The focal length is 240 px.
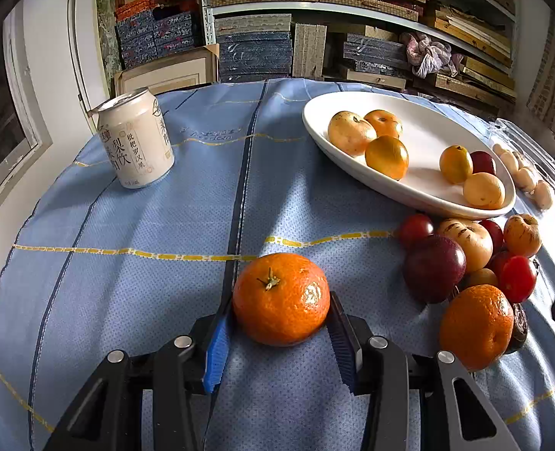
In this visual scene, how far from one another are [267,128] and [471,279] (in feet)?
0.848

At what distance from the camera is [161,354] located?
0.218 ft

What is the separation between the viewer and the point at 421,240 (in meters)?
0.118

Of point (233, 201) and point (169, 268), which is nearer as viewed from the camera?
point (169, 268)

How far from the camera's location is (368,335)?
0.080m

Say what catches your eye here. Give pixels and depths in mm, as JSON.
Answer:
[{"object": "tangerine", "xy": [281, 298], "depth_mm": 92}, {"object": "bowl", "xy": [422, 146], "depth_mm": 244}, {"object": "pale drink can", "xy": [135, 138], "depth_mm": 168}]

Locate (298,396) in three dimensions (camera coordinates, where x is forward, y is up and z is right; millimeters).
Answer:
(89, -80, 10)

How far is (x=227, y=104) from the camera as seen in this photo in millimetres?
358

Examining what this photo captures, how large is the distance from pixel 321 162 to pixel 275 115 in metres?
0.138

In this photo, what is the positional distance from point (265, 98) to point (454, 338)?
0.399 m

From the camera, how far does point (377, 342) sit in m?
0.072

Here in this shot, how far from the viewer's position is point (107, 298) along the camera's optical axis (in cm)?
12.6

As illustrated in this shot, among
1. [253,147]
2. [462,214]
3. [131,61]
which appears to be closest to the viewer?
[462,214]

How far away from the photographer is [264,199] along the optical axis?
18.2 cm

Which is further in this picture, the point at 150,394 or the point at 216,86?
the point at 216,86

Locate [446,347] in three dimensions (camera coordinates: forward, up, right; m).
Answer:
(0.085, -0.061, 0.086)

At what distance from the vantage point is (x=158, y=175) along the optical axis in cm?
20.6

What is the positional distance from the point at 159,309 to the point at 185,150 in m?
0.185
